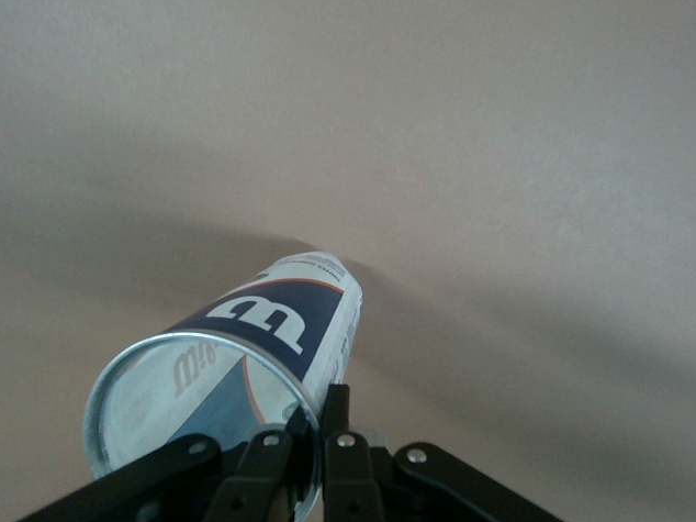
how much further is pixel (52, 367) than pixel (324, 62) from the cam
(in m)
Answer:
0.054 m
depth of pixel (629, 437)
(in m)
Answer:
0.392 m
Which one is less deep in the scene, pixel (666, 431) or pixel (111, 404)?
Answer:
pixel (111, 404)
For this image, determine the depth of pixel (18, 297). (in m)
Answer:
0.363 m
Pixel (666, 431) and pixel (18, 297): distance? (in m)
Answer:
0.595 m
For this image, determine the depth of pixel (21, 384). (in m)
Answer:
0.380 m
